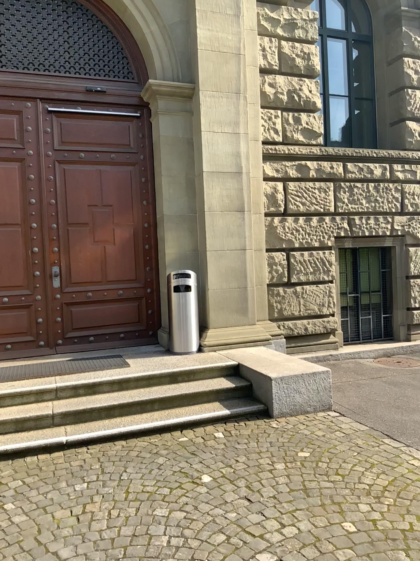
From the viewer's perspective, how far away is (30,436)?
13.1 feet

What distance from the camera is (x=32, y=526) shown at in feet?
9.23

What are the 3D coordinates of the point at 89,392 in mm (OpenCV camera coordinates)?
(-1209, 1192, 4734)

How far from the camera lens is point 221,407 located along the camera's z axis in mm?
4594

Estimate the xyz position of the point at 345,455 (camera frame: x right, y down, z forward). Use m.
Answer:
(1.05, 1.39, 3.58)

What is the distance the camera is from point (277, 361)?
16.3ft

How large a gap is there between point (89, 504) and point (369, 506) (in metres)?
1.77

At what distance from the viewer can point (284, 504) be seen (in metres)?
2.93

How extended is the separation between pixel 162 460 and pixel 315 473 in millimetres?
1162

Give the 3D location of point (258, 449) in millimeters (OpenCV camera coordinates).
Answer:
(396, 1409, 3773)

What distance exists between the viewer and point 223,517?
2.82 metres

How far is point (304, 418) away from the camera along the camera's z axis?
4.49 metres

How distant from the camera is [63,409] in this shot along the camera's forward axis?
4418 mm

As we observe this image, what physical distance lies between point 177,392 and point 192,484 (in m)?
1.60

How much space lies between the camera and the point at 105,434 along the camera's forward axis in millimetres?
4070
